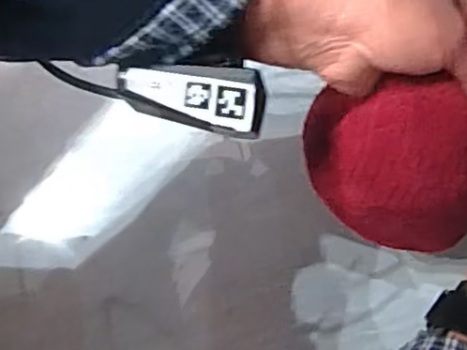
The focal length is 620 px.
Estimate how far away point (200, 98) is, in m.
0.291
